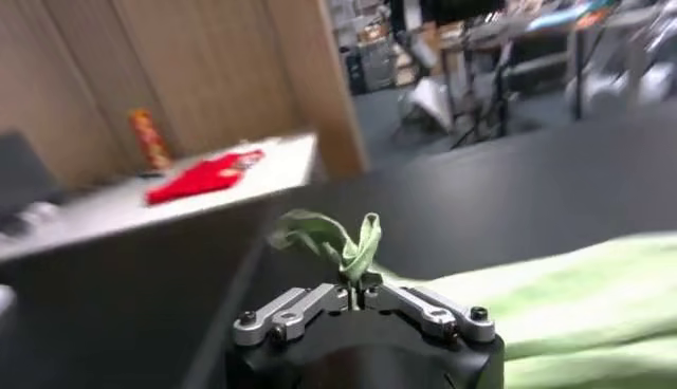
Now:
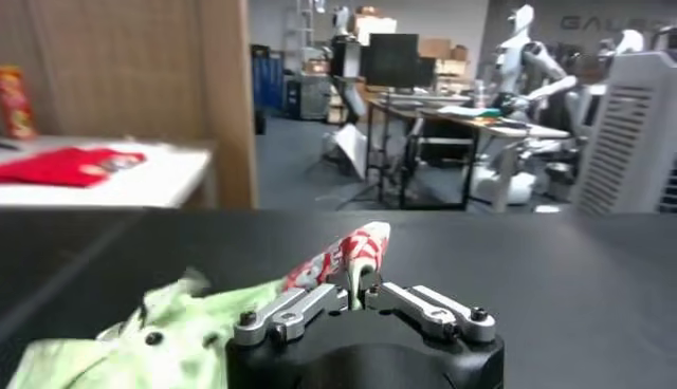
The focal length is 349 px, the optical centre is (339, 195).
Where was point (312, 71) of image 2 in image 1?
[369, 39]
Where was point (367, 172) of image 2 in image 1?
[455, 123]
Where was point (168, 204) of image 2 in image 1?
[302, 183]
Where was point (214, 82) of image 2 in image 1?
[298, 69]
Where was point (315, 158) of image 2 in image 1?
[396, 123]
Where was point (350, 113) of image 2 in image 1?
[421, 68]
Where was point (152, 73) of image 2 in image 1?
[242, 79]
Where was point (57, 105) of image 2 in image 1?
[177, 132]
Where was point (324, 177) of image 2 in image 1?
[410, 139]
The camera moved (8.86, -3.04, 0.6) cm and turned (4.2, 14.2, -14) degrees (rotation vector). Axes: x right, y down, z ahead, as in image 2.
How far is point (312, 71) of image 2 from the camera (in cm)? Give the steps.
Same point in image 1: (369, 39)
Lens distortion: small
With the camera's turn undone = (369, 39) rotated by (-4.2, -14.2, 14) degrees = (316, 70)
Disparity in x = 316 - 312 = 4 px, too small to triangulate
Depth by eye ~ 640.6 cm
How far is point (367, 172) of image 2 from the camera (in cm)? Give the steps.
Same point in image 1: (455, 123)
Lens distortion: small
With the camera's turn undone = (455, 123) rotated by (-4.2, -14.2, 14) degrees = (375, 170)
Disparity in x = 375 - 367 = 8 px, too small to triangulate
Depth by eye ~ 353.5 cm
